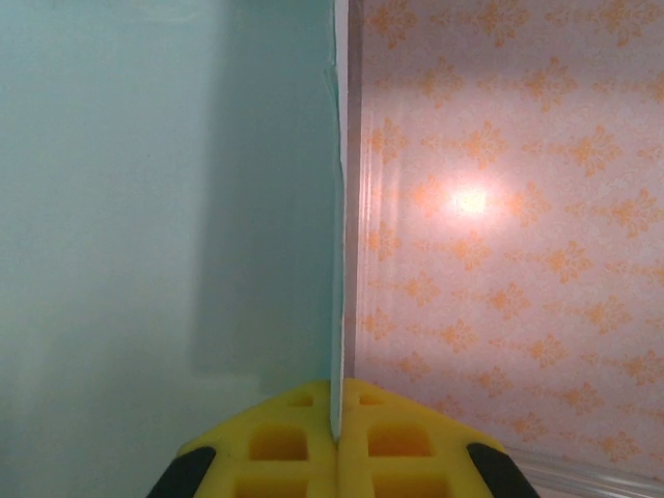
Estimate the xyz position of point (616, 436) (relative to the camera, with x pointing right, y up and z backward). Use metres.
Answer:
(0.416, -0.283, -0.596)

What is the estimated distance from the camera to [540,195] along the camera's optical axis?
51.0 cm

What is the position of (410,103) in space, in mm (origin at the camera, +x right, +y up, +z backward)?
(94, 181, -513)

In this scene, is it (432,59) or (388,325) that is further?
(388,325)

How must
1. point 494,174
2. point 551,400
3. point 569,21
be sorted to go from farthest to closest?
1. point 551,400
2. point 494,174
3. point 569,21

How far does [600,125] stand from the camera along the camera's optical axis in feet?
1.522

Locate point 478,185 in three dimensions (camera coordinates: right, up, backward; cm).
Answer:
(18.6, 7.9, -52.7)

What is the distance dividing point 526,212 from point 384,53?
27.1 cm

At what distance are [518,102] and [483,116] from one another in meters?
0.041

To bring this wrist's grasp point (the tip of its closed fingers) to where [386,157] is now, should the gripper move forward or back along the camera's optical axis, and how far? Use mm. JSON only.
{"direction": "forward", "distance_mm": 453}

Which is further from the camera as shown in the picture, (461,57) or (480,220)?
(480,220)

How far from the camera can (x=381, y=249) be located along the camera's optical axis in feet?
1.966

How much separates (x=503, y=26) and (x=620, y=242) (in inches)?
11.78

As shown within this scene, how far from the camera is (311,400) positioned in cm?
8.2

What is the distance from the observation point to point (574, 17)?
43.5 centimetres

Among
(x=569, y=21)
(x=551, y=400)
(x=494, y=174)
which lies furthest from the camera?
(x=551, y=400)

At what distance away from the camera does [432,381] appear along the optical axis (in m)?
0.660

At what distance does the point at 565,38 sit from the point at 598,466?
2.029 ft

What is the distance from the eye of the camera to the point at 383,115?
0.528m

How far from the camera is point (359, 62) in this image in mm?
501

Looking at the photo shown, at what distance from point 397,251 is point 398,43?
275 millimetres

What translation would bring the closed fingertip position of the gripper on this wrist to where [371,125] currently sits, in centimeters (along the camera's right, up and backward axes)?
(4.7, 19.5, -44.2)

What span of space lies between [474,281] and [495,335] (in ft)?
0.305

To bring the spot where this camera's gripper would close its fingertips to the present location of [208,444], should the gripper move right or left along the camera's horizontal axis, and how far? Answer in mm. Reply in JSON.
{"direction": "left", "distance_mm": 21}

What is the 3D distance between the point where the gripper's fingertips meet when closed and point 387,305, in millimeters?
547

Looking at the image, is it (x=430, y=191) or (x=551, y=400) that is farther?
(x=551, y=400)

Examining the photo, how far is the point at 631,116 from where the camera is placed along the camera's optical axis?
45.2cm
